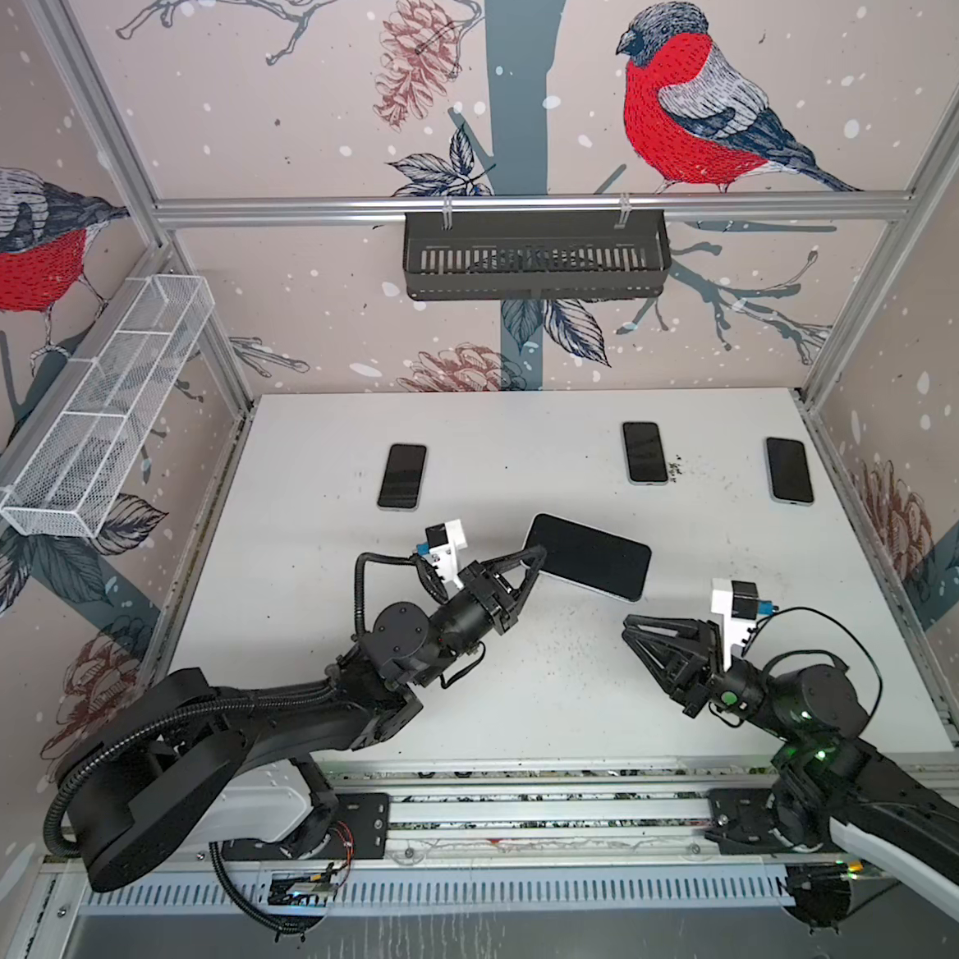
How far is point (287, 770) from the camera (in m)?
0.635
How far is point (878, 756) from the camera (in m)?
0.606
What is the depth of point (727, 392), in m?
1.288
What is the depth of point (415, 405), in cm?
127.9
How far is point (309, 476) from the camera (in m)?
1.121
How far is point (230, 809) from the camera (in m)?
0.526
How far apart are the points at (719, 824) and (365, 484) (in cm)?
75.1
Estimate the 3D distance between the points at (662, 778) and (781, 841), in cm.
15.0
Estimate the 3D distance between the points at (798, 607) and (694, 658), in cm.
11.9
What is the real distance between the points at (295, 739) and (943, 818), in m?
0.587
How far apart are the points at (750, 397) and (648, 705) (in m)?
0.698
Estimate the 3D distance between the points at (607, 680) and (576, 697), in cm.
5.2
